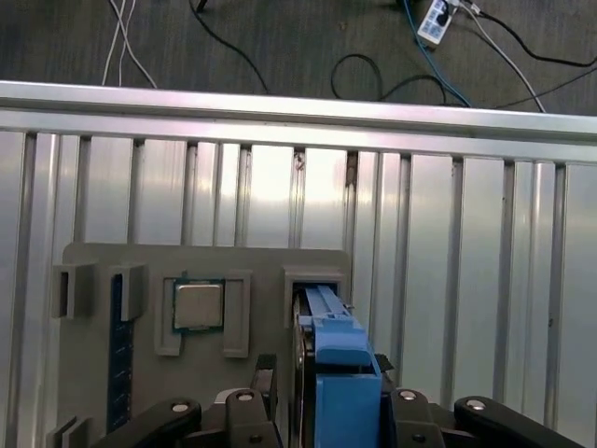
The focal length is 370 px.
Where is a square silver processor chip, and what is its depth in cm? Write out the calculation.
Pixel: (198, 302)
Edge pixels: (174, 307), (222, 307)
Span in pixels = 222 − 174 = 48 px
True span ≈ 3.2 cm
Depth = focal length × true span ÷ span in pixels = 370 × 3.2 ÷ 48 = 24.7 cm
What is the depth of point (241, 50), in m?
1.13
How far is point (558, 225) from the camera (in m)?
0.28
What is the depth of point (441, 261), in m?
0.28
